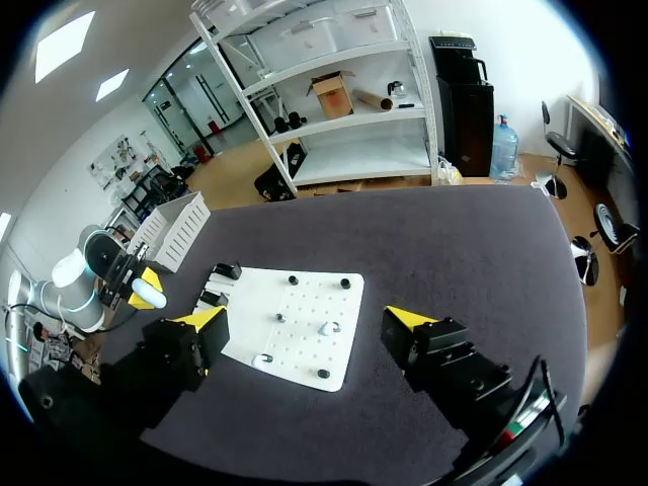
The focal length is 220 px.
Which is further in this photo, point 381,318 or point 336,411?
point 381,318

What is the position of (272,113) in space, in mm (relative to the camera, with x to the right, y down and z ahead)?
(-630, -1990, 3040)

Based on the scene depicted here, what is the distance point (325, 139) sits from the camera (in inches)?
71.90

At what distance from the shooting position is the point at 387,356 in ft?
0.676

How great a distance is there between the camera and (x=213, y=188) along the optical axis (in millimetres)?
2777

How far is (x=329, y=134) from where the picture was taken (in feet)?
5.819

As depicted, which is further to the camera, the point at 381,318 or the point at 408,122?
the point at 408,122

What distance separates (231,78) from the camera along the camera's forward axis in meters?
1.054

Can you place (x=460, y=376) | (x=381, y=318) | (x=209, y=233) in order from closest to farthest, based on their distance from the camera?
(x=460, y=376), (x=381, y=318), (x=209, y=233)

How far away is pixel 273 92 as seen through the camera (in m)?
1.510

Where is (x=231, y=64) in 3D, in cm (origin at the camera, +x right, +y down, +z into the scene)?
(-124.4, -266.8, 234.2)

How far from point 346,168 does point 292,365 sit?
1513mm

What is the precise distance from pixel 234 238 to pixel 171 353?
1.417ft

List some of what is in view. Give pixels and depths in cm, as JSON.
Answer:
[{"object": "box", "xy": [177, 228], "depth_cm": 48.0}, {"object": "case", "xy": [153, 296], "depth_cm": 21.6}, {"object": "board", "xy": [305, 366], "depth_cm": 22.8}]

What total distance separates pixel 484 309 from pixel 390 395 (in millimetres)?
151

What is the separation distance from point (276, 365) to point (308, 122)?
1.472 m

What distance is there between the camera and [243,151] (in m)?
3.344

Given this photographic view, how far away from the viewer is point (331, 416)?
0.179 m
